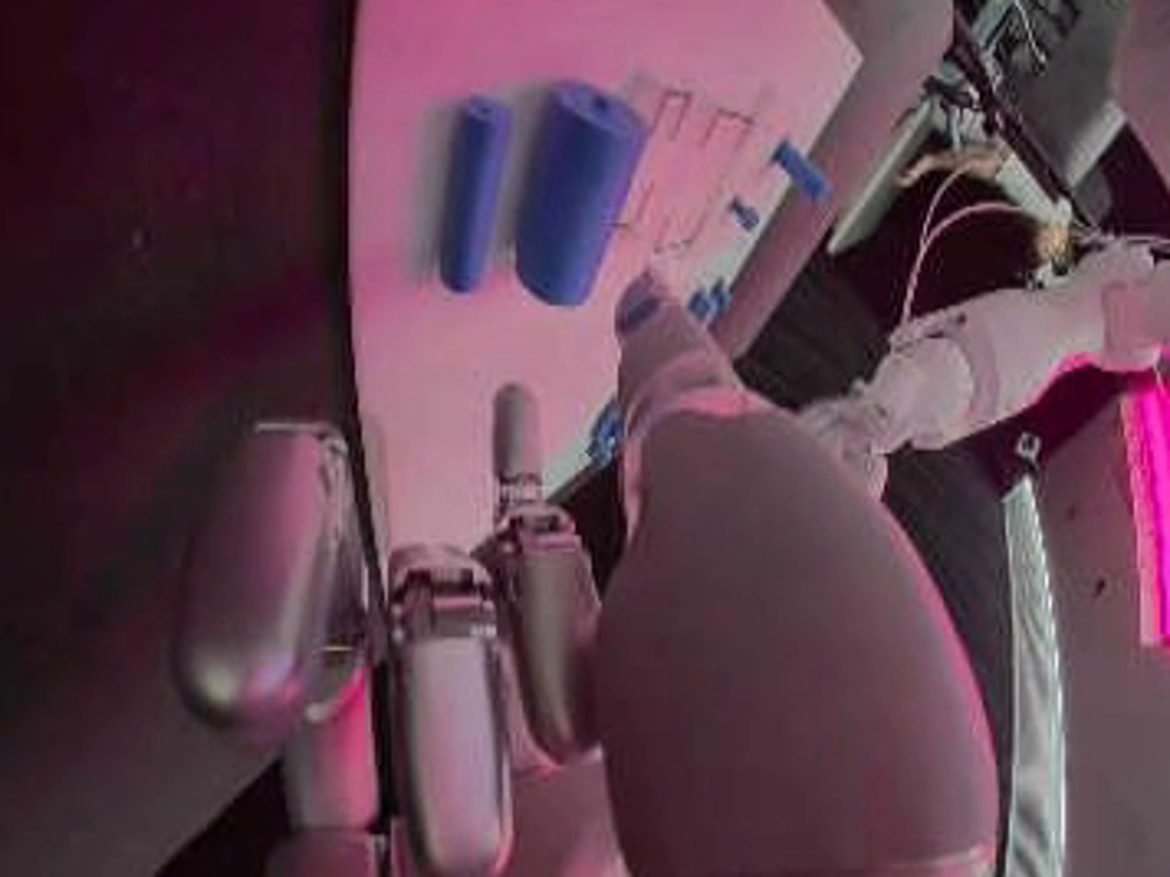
approx. length of the blue cylinder at pixel (586, 142) (cm) = 6.1
distance camera to the blue cylinder at pixel (586, 142) (cm) = 11.4
